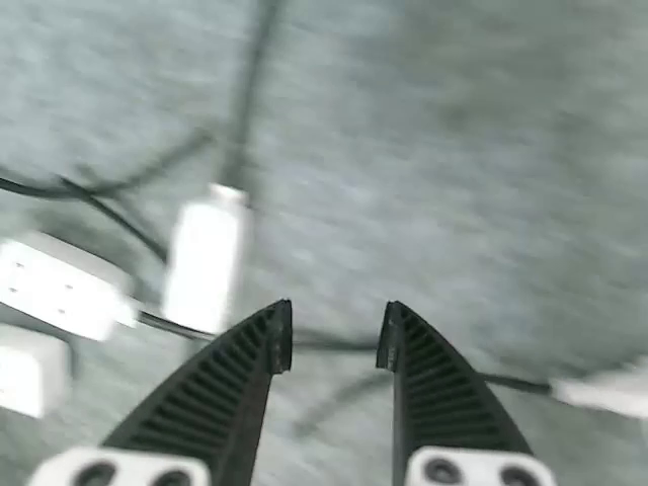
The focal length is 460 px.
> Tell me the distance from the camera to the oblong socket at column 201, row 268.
7.3 inches.
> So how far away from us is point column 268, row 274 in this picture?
8.1 inches.
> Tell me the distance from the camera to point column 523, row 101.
7.2 inches.
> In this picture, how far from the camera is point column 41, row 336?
8.4 inches.
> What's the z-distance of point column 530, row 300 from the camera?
7.9 inches.
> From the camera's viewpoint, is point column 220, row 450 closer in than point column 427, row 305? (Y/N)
Y.
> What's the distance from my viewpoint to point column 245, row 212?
7.7 inches.
